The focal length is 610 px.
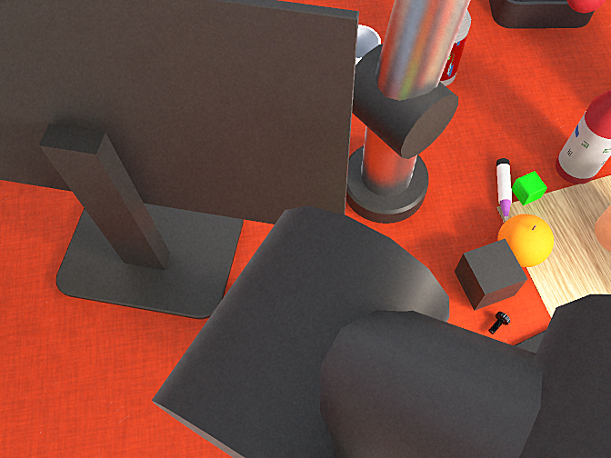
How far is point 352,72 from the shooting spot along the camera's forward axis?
43.2 centimetres

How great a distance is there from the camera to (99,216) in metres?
0.683

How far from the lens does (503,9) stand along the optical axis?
96.6 centimetres

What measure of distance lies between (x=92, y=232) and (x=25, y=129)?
0.826 feet

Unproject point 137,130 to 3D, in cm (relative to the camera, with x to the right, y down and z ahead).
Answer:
(-15.2, -9.0, 55.8)

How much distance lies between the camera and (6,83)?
1.744 feet

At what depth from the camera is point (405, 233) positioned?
0.826m

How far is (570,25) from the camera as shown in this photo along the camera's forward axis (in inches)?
38.71

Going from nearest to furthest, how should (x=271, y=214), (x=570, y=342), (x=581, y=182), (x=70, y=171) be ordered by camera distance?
(x=570, y=342), (x=70, y=171), (x=271, y=214), (x=581, y=182)

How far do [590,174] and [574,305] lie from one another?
67.7cm

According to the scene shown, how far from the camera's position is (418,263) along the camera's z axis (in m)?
0.281

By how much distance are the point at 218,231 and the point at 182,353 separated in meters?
0.169

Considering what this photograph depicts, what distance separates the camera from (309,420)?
0.810 feet

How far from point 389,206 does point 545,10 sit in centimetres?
44.3

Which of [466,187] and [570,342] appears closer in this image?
[570,342]

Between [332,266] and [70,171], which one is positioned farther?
[70,171]

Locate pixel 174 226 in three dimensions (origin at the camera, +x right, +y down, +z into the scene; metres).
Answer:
(-0.177, -0.003, 0.828)
